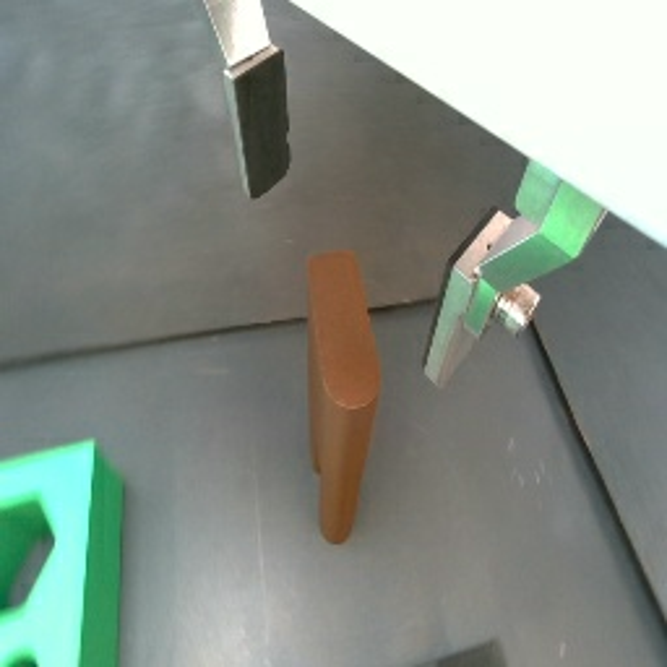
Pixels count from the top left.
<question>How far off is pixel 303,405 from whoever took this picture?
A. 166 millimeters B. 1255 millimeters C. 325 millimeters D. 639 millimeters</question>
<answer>C. 325 millimeters</answer>
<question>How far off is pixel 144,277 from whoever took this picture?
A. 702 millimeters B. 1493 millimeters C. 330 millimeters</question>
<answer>C. 330 millimeters</answer>
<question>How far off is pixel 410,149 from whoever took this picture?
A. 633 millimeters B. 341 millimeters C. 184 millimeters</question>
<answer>B. 341 millimeters</answer>
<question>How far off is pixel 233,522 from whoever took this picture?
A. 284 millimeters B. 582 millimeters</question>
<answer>A. 284 millimeters</answer>
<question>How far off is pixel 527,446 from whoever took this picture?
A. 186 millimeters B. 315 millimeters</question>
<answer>B. 315 millimeters</answer>
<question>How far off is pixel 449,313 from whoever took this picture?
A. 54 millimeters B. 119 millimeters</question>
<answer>B. 119 millimeters</answer>
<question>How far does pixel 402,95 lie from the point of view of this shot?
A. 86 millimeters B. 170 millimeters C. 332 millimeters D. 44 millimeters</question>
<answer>C. 332 millimeters</answer>
